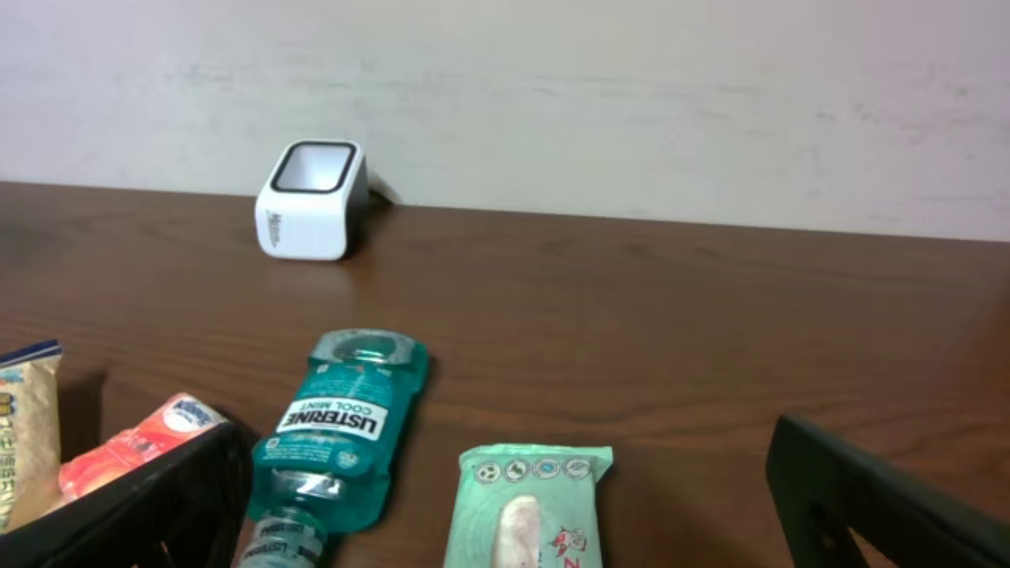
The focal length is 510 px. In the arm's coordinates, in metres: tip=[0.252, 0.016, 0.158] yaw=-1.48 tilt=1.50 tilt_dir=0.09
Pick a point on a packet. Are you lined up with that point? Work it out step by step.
Packet: at (29, 415)
Spot straight below the gripper: below the picture
Offset right in the picture ≈ -0.255 m
Offset up in the picture ≈ 0.137 m
Picture right, in the arm's axes = (cos(yaw), sin(yaw)) = (cos(-1.48), sin(-1.48)) = (0.091, -0.996)
Picture up, in the arm's axes = (-sin(yaw), cos(yaw)) = (0.996, 0.091)
Move = offset right * picture right + offset up * picture up = -0.255 * (0.091, -0.996) + 0.137 * (0.996, 0.091) = (0.113, 0.266) m
Goal = tip + move = (0.252, 0.016) + (0.113, 0.266) = (0.365, 0.282) m
Length of the move = sqrt(0.113^2 + 0.266^2) = 0.289 m
Lined up (within 0.02 m)? 0.289 >= 0.02, so no
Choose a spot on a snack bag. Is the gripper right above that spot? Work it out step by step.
Snack bag: at (524, 515)
Spot straight below the gripper: below the picture
Offset right in the picture ≈ 0.011 m
Offset up in the picture ≈ 0.086 m
Picture right, in the arm's axes = (cos(yaw), sin(yaw)) = (cos(-1.48), sin(-1.48)) = (0.091, -0.996)
Picture up, in the arm's axes = (-sin(yaw), cos(yaw)) = (0.996, 0.091)
Move = offset right * picture right + offset up * picture up = 0.011 * (0.091, -0.996) + 0.086 * (0.996, 0.091) = (0.087, -0.003) m
Goal = tip + move = (0.252, 0.016) + (0.087, -0.003) = (0.339, 0.013) m
Length of the move = sqrt(0.087^2 + (-0.003)^2) = 0.087 m
Lined up (within 0.02 m)? 0.087 >= 0.02, so no
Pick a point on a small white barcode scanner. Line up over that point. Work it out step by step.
Small white barcode scanner: at (313, 196)
Spot straight below the gripper: below the picture
Offset right in the picture ≈ -0.178 m
Offset up in the picture ≈ 0.389 m
Picture right, in the arm's axes = (cos(yaw), sin(yaw)) = (cos(-1.48), sin(-1.48)) = (0.091, -0.996)
Picture up, in the arm's axes = (-sin(yaw), cos(yaw)) = (0.996, 0.091)
Move = offset right * picture right + offset up * picture up = -0.178 * (0.091, -0.996) + 0.389 * (0.996, 0.091) = (0.371, 0.213) m
Goal = tip + move = (0.252, 0.016) + (0.371, 0.213) = (0.623, 0.229) m
Length of the move = sqrt(0.371^2 + 0.213^2) = 0.428 m
Lined up before the move (within 0.02 m)? 0.428 >= 0.02, so no
